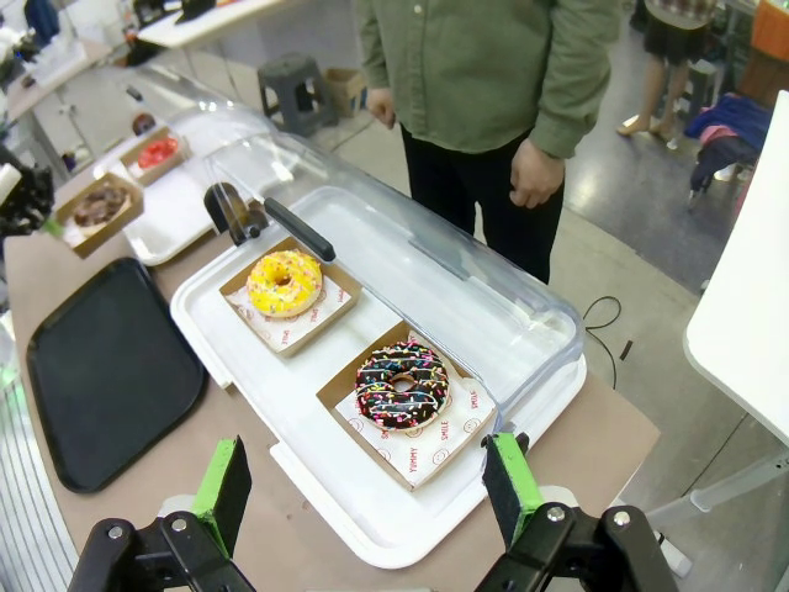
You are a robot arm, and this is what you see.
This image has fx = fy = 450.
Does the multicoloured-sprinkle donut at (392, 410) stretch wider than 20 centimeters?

No

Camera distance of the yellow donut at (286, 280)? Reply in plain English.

Depth: 53.3 centimeters.

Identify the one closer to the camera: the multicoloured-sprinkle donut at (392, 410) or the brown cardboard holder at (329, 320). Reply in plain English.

The multicoloured-sprinkle donut, it seems.

